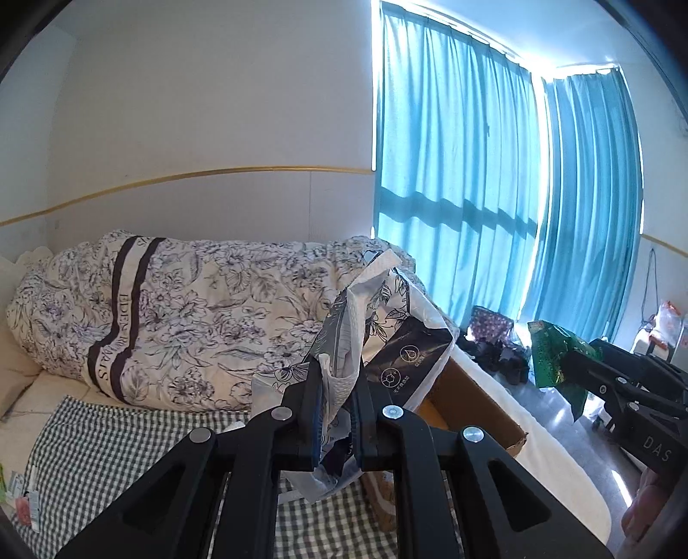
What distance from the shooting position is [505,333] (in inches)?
68.32

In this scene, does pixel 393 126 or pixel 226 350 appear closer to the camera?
pixel 226 350

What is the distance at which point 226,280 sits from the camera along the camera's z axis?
2.614ft

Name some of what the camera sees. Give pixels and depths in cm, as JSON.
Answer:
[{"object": "floppy white-and-black plastic tissue pack", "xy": [386, 344], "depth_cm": 13.0}]

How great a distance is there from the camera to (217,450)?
0.204 ft

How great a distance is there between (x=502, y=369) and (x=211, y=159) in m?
2.16

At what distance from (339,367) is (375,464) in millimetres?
49

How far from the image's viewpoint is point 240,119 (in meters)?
1.01

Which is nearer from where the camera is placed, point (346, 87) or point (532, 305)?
point (346, 87)

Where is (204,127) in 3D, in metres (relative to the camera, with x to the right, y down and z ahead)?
(-0.628, -0.812, 0.987)

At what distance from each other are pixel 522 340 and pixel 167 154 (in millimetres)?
2719

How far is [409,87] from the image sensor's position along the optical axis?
3.725 ft

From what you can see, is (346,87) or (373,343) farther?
(346,87)

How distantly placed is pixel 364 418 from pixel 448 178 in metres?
1.67

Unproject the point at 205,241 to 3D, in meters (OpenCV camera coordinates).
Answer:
(-0.476, -0.200, 0.893)

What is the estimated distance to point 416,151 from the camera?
1313mm

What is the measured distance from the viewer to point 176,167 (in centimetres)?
102.7

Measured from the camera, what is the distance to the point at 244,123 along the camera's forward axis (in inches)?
40.46
